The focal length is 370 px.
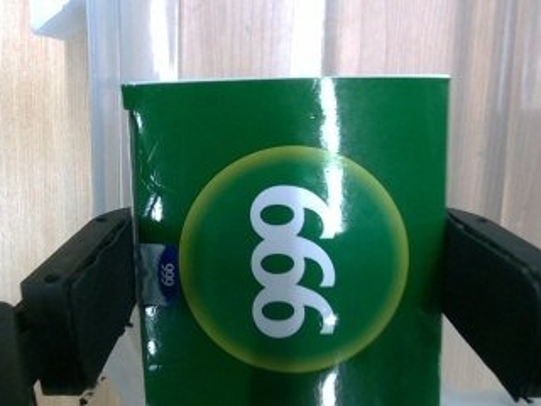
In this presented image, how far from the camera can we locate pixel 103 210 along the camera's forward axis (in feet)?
0.633

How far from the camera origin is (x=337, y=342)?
0.284 feet

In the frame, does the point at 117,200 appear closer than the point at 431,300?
No

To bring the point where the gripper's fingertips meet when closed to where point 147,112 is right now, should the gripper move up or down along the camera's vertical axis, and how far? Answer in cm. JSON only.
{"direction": "up", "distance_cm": 2.7}

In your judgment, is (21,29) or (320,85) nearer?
(320,85)

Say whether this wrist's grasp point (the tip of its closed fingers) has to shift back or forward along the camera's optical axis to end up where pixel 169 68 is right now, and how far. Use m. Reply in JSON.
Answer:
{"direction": "forward", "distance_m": 0.075}

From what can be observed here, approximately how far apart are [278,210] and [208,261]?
20 mm

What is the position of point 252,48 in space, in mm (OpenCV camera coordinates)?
(-9, -80, 190)

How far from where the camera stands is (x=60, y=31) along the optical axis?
0.128m

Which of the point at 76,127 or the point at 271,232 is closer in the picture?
the point at 271,232

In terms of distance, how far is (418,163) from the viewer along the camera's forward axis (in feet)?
0.276

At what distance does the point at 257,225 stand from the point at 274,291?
16mm

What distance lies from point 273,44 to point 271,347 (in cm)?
15.6

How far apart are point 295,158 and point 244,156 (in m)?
0.011

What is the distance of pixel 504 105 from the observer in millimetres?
204

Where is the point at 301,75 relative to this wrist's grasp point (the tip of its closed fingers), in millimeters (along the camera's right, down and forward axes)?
(13, -73, 80)

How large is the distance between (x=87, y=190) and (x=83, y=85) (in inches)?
2.15

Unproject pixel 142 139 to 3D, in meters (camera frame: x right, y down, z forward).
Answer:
(-0.029, -0.014, 0.081)

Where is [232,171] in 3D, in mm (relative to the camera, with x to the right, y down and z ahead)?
(-9, -7, 82)

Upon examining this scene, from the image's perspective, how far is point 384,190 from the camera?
0.084 metres

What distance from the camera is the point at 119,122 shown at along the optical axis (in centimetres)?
18.9

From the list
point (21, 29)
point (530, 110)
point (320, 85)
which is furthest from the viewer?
point (530, 110)

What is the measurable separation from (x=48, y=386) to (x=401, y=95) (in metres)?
0.091

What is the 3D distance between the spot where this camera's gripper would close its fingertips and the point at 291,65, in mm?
112

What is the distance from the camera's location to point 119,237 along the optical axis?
3.11 inches

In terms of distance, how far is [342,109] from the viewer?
81 millimetres

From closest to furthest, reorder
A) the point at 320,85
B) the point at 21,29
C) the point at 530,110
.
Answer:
the point at 320,85
the point at 21,29
the point at 530,110
